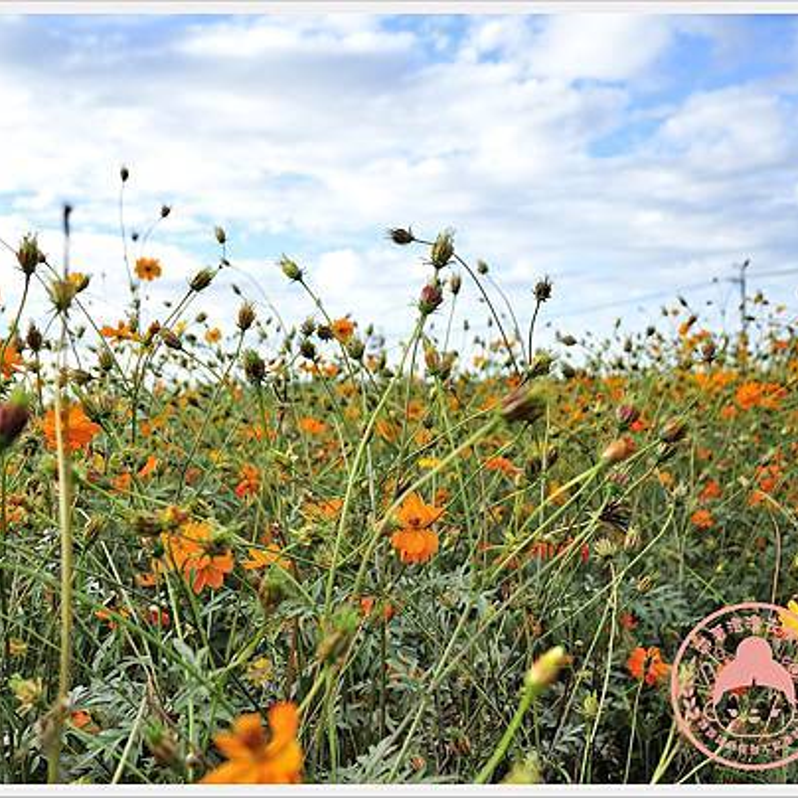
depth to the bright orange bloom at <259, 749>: 0.736 m
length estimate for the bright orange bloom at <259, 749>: 0.050 m
